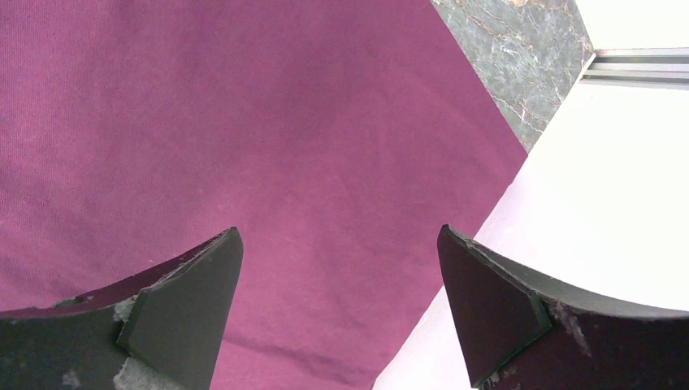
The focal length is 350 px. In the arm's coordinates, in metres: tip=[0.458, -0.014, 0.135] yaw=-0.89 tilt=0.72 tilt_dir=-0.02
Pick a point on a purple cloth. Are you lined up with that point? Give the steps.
Purple cloth: pixel (290, 119)
Spot straight below the gripper: (257, 168)
Gap right in the picture ~ 0.025 m
Gap up in the picture ~ 0.032 m
Picture right, in the arm's axes = (cos(yaw), sin(yaw)) = (cos(-0.89), sin(-0.89)) = (0.629, -0.777)
Picture up, in the arm's axes = (-sin(yaw), cos(yaw)) = (0.777, 0.629)
Move = gap right * picture right + gap up * picture up = 0.025 * (0.629, -0.777) + 0.032 * (0.777, 0.629) = (0.041, 0.001) m
New position = tip + move = (0.458, -0.014) + (0.041, 0.001) = (0.499, -0.013) m
Length of the move = sqrt(0.041**2 + 0.001**2) = 0.041 m
Lined up (within 0.02 m)? 0.041 >= 0.02, so no
